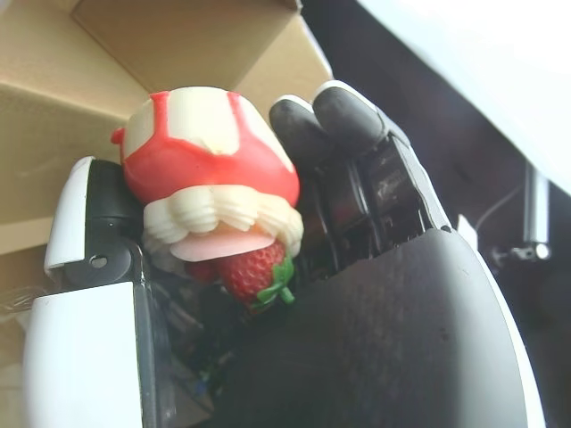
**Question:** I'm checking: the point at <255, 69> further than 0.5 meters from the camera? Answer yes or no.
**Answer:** no

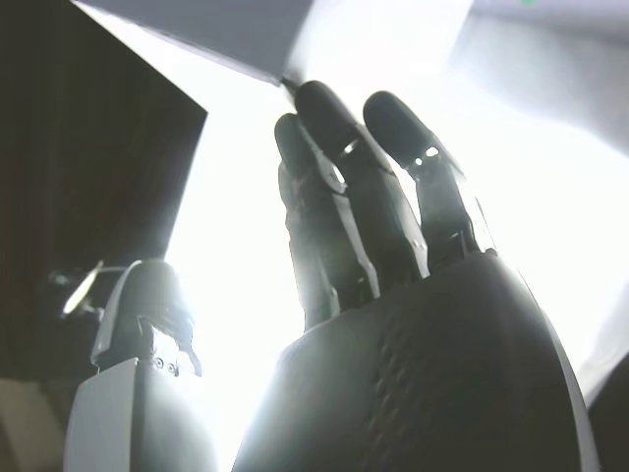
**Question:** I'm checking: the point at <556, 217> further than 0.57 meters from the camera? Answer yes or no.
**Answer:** no

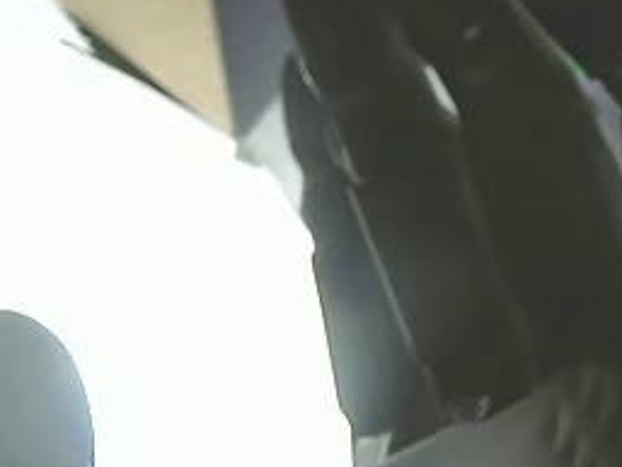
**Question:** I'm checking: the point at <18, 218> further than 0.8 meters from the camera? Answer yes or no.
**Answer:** no

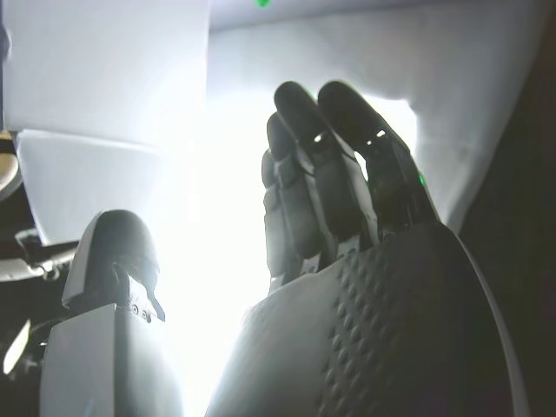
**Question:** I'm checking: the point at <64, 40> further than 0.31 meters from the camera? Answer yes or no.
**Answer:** no

